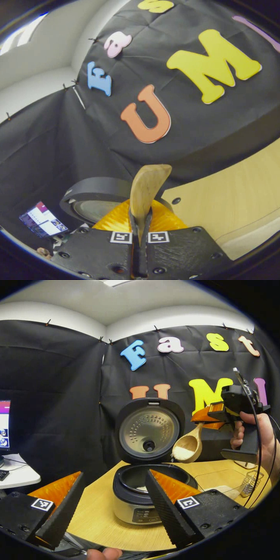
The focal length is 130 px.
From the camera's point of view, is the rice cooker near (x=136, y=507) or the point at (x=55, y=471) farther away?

the point at (x=55, y=471)

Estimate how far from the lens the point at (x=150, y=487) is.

about 0.120 m

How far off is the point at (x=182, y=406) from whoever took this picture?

about 0.796 m

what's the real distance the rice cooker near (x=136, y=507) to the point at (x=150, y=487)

about 0.134 m

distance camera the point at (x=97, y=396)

about 0.986 m

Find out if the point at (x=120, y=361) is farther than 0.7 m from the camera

yes

